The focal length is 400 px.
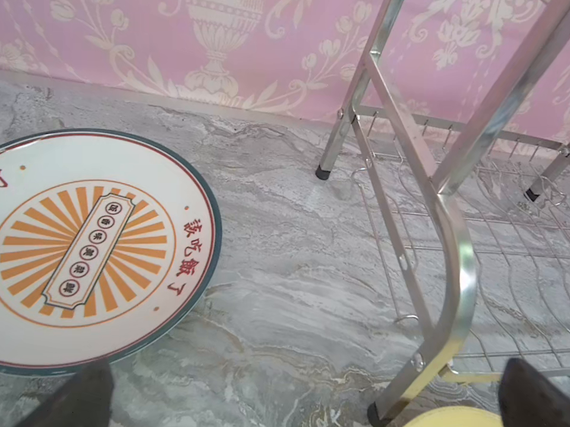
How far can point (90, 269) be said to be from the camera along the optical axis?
310 millimetres

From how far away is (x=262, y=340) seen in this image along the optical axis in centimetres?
31.9

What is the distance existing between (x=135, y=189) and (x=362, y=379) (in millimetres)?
240

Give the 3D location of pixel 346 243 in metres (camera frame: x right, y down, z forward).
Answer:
(0.062, 0.025, 0.401)

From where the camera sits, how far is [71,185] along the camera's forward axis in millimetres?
347

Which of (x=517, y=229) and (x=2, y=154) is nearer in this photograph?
(x=2, y=154)

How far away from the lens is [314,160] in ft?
1.529

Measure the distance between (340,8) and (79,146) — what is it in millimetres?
300

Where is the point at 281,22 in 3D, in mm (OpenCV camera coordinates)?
(-4, -205, 432)

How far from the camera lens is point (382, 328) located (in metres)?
0.355

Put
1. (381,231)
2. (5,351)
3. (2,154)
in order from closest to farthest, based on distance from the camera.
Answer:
1. (5,351)
2. (2,154)
3. (381,231)

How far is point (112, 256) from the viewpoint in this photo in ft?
1.048

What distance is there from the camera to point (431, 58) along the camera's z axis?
48.7 cm

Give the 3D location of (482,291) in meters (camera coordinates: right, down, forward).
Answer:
(0.200, 0.072, 0.410)

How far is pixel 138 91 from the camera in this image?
47.7 centimetres

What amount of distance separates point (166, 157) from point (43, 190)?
0.099 meters

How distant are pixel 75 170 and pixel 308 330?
0.235m

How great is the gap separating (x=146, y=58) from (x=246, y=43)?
0.380 ft

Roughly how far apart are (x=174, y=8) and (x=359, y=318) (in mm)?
345

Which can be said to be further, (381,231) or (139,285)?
(381,231)

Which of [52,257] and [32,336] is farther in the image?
[52,257]

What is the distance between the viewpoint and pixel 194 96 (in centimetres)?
49.1

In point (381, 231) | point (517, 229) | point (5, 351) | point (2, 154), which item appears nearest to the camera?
point (5, 351)
